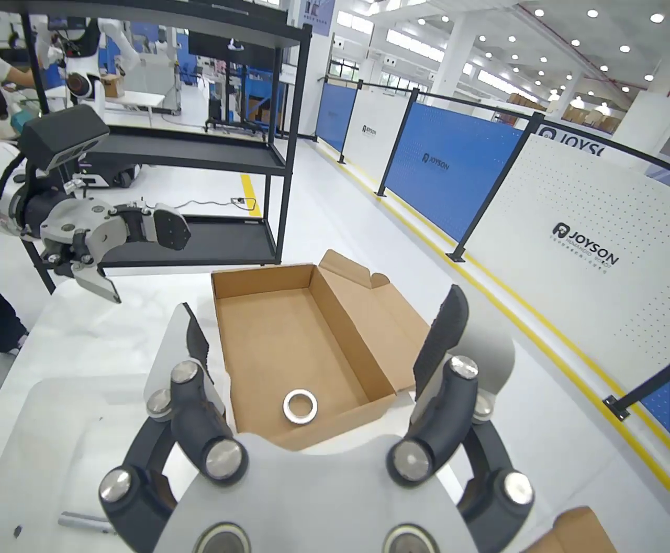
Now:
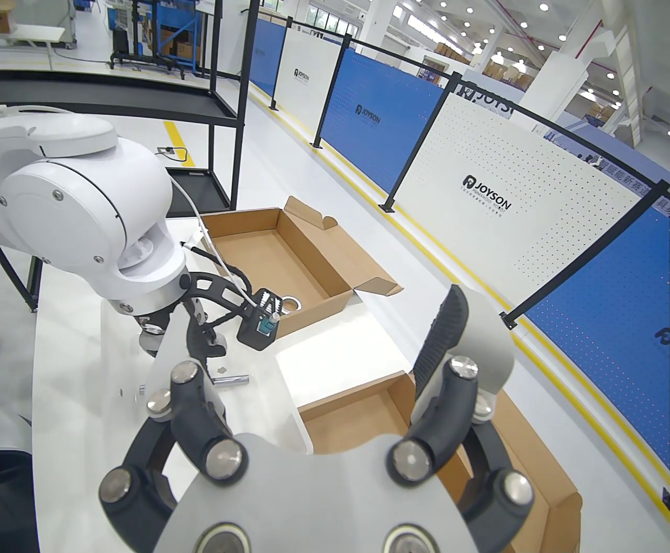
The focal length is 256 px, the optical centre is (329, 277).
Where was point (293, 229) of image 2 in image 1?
[326, 290]
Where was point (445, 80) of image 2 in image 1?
[524, 122]
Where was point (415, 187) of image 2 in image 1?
[491, 237]
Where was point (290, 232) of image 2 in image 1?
[323, 294]
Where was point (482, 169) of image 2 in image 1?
[576, 216]
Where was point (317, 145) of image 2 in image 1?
[381, 194]
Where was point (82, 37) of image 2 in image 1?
[186, 106]
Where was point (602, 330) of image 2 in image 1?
out of view
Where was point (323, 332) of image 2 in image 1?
hidden
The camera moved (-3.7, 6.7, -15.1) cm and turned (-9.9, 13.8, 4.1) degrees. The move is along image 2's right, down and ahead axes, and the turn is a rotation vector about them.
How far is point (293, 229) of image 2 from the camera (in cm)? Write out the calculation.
Match in image 1: (326, 290)
Lens distortion: small
Corrected for the turn = (326, 290) rotated by (9.9, -13.8, -4.1) degrees = (262, 248)
Disparity in x = 262 − 293 = -31 px
Pixels from centre = 262 − 329 = -67 px
Depth = (focal length × move right − pixels from centre × move ahead) ÷ disparity = (256 × (-3.7) − (-67) × (-15.1)) ÷ (-31) = (-947.2 − 1011.7) ÷ (-31) = -1958.9 ÷ (-31) = 63.2 cm
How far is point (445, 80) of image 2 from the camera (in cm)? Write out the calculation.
Match in image 1: (524, 122)
Lens distortion: too large to triangulate
Estimated depth ≈ 181.6 cm
